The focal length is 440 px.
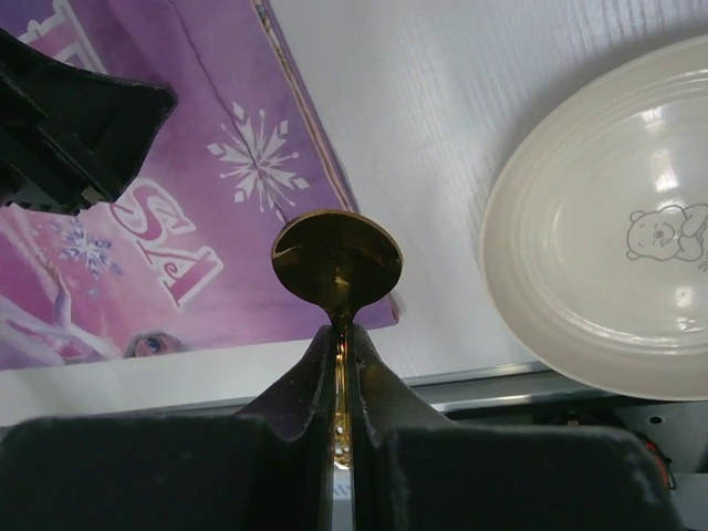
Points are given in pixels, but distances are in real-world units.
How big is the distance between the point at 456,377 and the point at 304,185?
187 millimetres

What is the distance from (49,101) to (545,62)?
0.24m

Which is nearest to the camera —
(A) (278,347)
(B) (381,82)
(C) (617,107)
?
(C) (617,107)

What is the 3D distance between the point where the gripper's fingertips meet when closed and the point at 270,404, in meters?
0.07

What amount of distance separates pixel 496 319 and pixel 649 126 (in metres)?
0.14

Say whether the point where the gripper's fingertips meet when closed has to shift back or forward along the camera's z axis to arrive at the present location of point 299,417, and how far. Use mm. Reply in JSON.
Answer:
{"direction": "back", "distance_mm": 77}

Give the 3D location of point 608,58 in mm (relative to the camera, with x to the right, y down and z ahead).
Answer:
(120, -100, 202)

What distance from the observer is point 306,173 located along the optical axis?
278mm

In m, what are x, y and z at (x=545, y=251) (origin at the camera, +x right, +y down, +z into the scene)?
(0.115, -0.011, 0.259)

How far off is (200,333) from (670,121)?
1.229 feet

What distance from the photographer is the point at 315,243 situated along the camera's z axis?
0.13 metres

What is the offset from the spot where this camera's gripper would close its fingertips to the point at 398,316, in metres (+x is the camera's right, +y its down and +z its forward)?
(0.037, 0.015, 0.173)

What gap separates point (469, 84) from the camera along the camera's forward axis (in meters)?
0.23

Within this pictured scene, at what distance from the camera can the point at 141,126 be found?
0.798 feet

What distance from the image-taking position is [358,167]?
26.8 centimetres

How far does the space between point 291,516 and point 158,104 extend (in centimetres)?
26.4

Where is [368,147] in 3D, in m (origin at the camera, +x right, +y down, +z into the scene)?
(0.009, -0.073, 0.260)

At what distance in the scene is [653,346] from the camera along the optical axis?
0.877 ft

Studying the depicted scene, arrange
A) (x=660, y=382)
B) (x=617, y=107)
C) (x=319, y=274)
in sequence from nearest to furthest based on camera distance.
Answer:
1. (x=319, y=274)
2. (x=617, y=107)
3. (x=660, y=382)

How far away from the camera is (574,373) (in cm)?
27.0

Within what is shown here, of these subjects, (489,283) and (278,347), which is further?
(278,347)

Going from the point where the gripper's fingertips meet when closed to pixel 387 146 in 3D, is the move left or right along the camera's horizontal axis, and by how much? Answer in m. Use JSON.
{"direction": "right", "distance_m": 0.024}

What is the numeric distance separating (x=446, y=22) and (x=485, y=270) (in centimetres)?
13.7

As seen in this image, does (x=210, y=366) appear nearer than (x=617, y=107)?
No

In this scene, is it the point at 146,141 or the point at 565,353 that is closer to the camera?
the point at 146,141

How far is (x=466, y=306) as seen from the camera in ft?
0.98

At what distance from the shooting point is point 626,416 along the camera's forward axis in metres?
0.30
